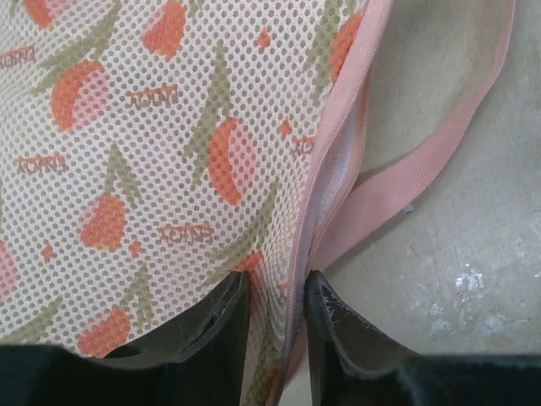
Lateral offset direction of the bag at (168, 162) relative to the TCP: left or right?
=> To reach the bag at (168, 162), the hand has to go left.
Lateral offset direction of the pink fabric strap at (378, 199) relative to the TCP: left or right?
=> To reach the pink fabric strap at (378, 199), the hand has to go right.
How much further along its pointing direction must the tool tip go to reach the level of the pink fabric strap at (378, 199)? Use inches.
=> The approach-axis offset between the TCP and the pink fabric strap at (378, 199) is 1.6 inches.
